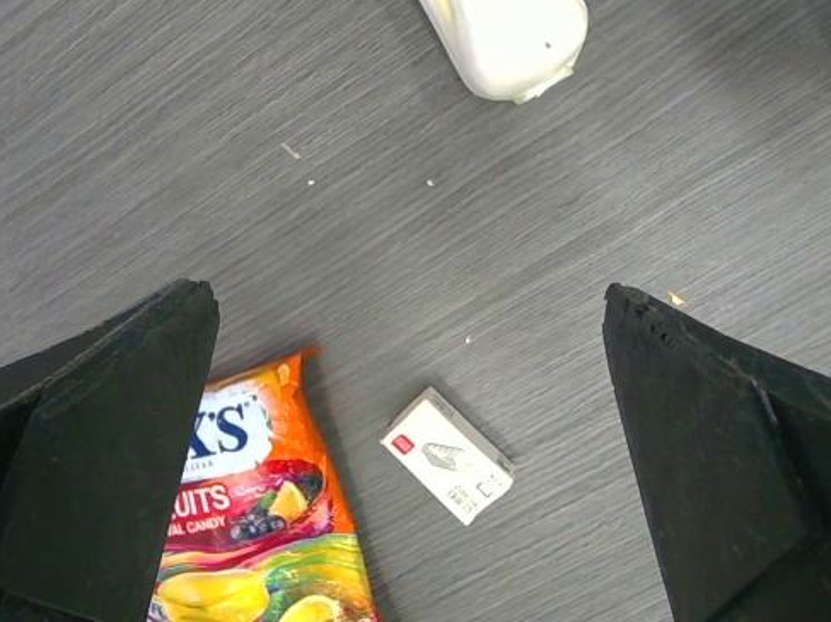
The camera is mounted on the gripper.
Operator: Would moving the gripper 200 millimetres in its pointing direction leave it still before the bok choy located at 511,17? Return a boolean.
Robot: False
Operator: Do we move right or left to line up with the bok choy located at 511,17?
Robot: Right
